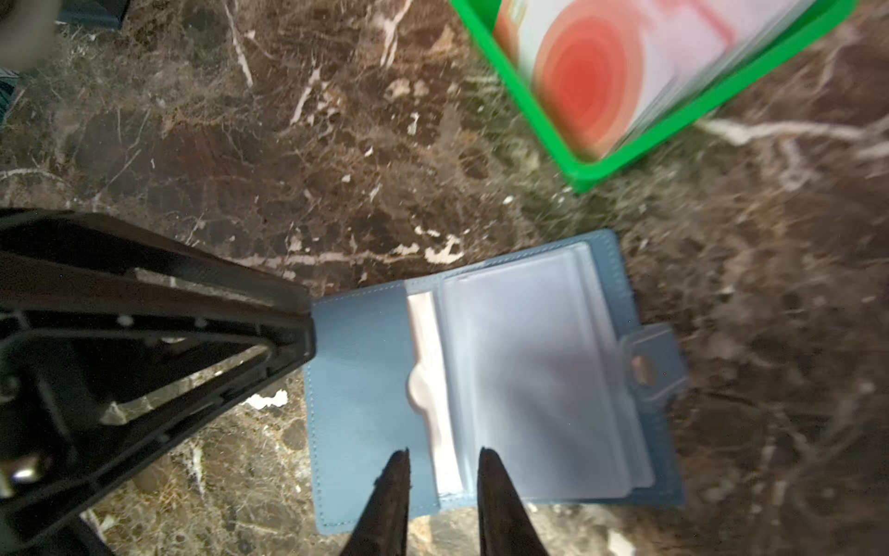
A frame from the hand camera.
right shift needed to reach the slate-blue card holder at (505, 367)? Yes.
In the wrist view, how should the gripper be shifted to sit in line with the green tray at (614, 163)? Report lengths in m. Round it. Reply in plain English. 0.06 m to the right and 0.07 m up should do it.
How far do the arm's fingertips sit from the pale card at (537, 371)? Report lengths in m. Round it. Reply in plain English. 0.07 m away.
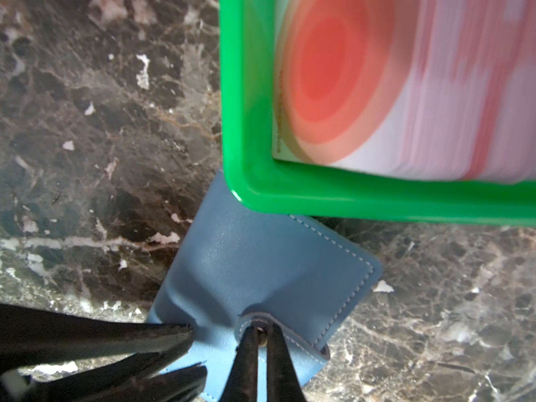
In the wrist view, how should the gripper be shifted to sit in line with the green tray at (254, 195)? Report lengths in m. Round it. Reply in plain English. 0.00 m to the left and 0.06 m up should do it.
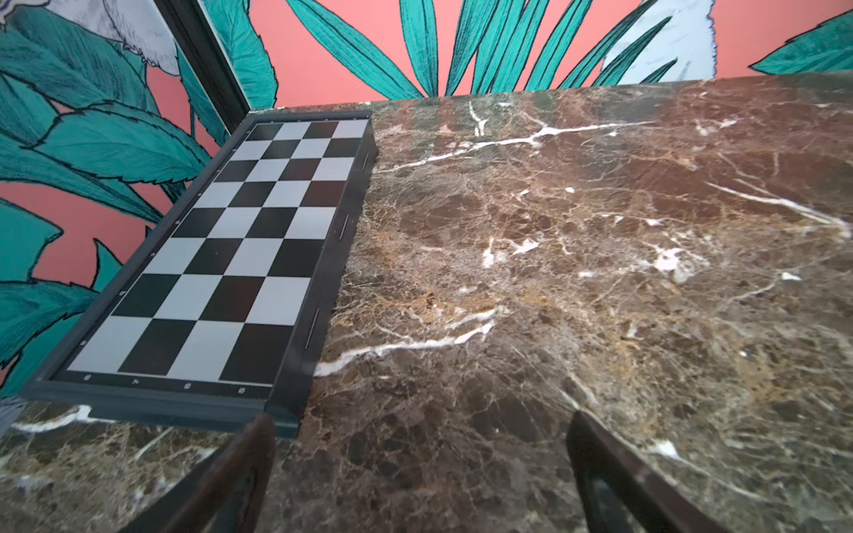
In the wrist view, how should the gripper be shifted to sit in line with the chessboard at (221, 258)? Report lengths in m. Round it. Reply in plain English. 0.12 m to the left and 0.01 m up should do it.
